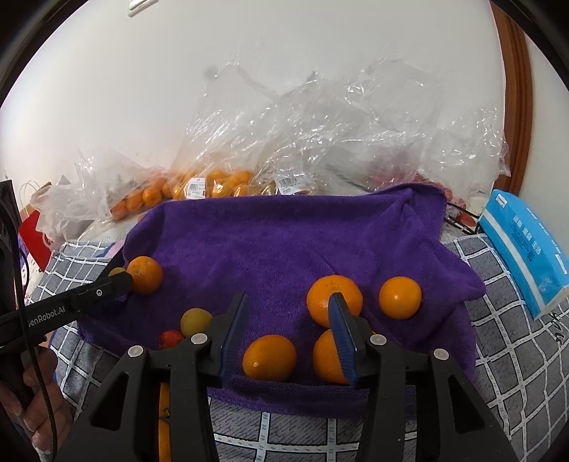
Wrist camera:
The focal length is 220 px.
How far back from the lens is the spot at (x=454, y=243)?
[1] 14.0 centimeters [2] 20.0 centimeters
[2] 20.0 centimeters
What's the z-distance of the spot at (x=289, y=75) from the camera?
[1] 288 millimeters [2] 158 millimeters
[1] 288 millimeters
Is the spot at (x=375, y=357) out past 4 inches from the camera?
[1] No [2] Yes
[1] No
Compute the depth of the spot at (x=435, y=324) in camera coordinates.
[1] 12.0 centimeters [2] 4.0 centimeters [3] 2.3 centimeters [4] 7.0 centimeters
[1] 12.0 centimeters
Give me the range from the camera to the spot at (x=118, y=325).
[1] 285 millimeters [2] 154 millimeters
[2] 154 millimeters
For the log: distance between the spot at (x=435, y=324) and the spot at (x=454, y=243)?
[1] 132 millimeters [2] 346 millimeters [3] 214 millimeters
[1] 132 millimeters
